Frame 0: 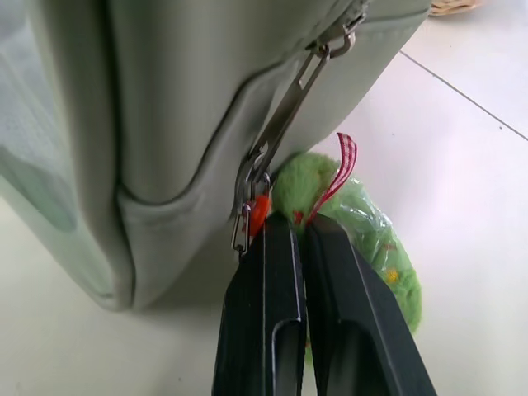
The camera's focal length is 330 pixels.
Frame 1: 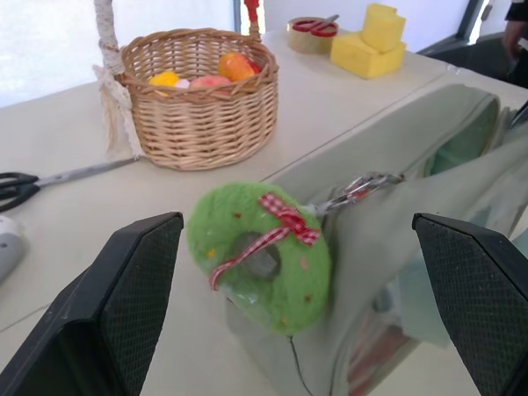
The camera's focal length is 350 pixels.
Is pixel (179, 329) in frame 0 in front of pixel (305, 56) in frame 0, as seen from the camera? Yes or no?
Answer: no
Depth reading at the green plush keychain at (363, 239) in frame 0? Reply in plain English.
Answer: The depth is 9.7 cm.
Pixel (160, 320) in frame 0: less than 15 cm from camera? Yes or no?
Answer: yes
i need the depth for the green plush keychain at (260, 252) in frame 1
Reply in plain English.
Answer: Looks like 15.4 cm.
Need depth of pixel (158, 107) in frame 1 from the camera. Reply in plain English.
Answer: 35.8 cm, roughly.
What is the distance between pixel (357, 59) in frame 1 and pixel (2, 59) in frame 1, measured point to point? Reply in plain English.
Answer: 65.8 cm or so.
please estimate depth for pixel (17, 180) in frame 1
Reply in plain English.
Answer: Looks like 38.3 cm.
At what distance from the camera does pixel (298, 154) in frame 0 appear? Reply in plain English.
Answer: It's 9.5 cm away.
